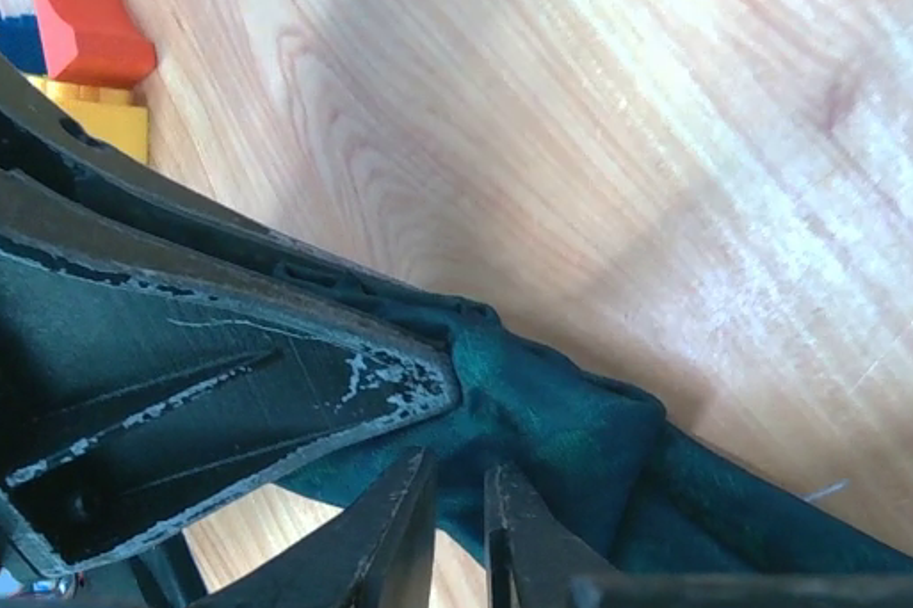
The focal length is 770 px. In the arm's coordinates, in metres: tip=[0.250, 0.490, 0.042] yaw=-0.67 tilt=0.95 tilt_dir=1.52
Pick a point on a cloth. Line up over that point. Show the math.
Cloth: at (661, 504)
Spot straight below the gripper: (467, 463)
Offset right in the picture ≈ 0.037 m
Offset up in the picture ≈ -0.004 m
Picture right, in the arm's axes = (cos(yaw), sin(yaw)) = (cos(-0.67), sin(-0.67)) = (0.784, -0.621)
Picture up, in the arm's axes = (-sin(yaw), cos(yaw)) = (0.621, 0.784)
Move = offset right * picture right + offset up * picture up = 0.037 * (0.784, -0.621) + (-0.004) * (0.621, 0.784) = (0.027, -0.026) m
Target = tip + move = (0.250, 0.490) + (0.027, -0.026) = (0.277, 0.464) m
Length of the move = sqrt(0.027^2 + (-0.026)^2) = 0.037 m
Lined up already (within 0.02 m)? 0.037 >= 0.02, so no
